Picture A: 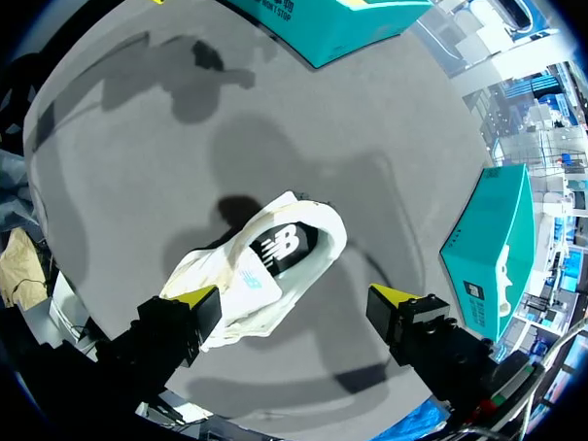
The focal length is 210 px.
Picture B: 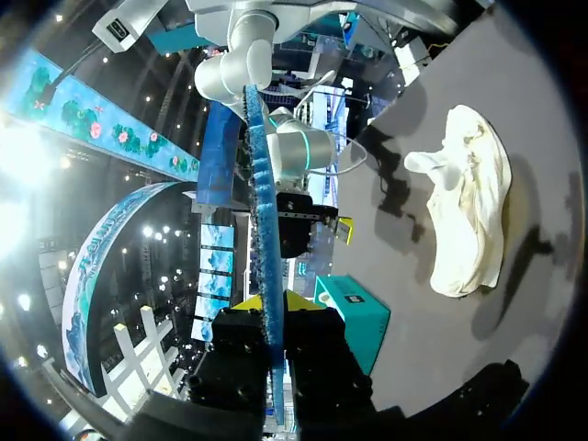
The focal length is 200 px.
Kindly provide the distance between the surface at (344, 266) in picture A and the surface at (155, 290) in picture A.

approximately 29.1 centimeters

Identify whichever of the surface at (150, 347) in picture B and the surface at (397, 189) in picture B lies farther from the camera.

the surface at (150, 347) in picture B

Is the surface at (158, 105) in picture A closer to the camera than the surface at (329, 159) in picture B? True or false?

true

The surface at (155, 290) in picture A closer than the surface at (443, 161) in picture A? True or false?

true

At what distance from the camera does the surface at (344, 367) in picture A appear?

approximately 32.0 centimeters

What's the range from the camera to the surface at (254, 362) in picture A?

approximately 28.5 centimeters

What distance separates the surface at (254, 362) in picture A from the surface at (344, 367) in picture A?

approximately 17.6 centimeters

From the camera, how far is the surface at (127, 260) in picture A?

approximately 23.5 centimeters

